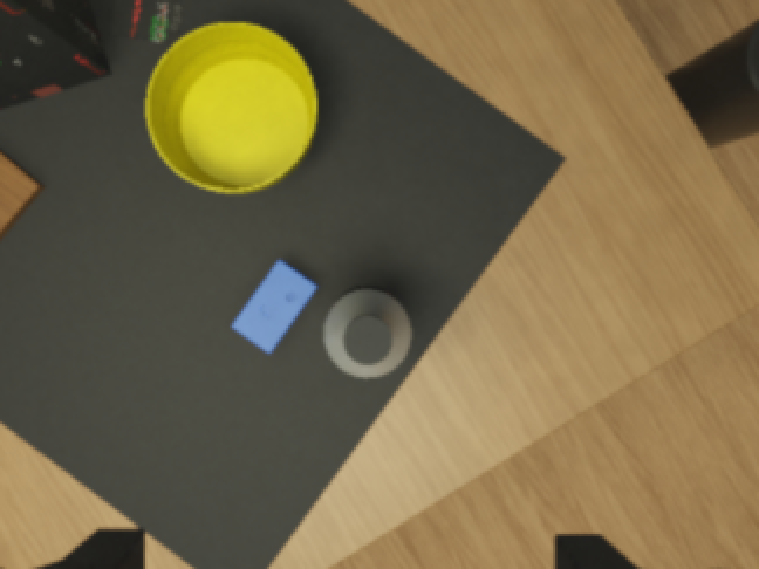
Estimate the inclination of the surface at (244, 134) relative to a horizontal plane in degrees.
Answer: 0
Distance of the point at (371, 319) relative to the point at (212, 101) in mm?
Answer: 245
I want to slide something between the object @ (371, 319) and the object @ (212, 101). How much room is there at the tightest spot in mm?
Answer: 96
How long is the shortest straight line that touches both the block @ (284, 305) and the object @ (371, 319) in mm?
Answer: 18
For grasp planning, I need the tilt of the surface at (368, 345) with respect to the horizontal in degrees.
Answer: 0
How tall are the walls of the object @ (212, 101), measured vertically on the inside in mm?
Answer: 64
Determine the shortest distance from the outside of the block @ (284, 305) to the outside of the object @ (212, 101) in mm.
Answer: 55
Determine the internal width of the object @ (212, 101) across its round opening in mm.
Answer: 118
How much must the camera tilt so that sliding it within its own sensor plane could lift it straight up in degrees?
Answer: 88
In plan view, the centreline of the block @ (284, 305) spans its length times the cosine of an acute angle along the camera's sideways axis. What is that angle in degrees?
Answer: 55
